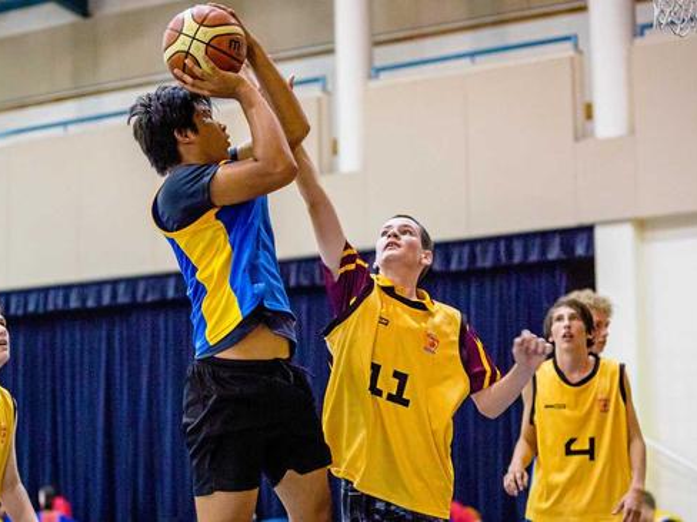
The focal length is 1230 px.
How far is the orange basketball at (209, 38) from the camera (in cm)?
414.8
